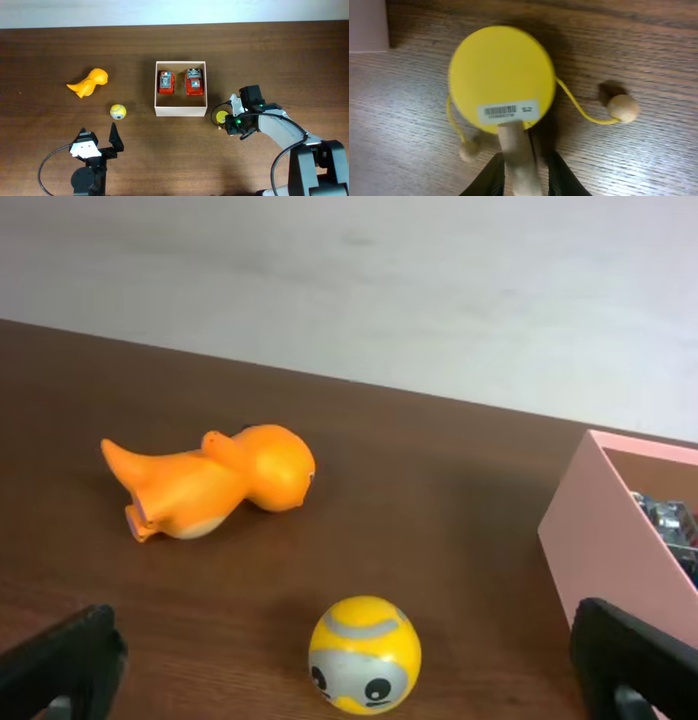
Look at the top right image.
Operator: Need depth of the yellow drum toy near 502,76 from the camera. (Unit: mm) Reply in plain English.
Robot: The camera sees the yellow drum toy near 502,76 at a depth of 77 mm.
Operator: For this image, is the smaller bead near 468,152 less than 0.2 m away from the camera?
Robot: yes
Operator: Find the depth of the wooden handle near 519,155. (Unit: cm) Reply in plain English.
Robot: The wooden handle near 519,155 has a depth from the camera of 8.5 cm.
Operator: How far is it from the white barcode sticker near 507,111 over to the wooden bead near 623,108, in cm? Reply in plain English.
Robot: The distance from the white barcode sticker near 507,111 to the wooden bead near 623,108 is 5.2 cm.
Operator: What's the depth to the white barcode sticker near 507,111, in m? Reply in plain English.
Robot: The white barcode sticker near 507,111 has a depth from the camera of 0.081 m.
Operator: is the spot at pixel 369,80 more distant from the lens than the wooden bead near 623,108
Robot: yes
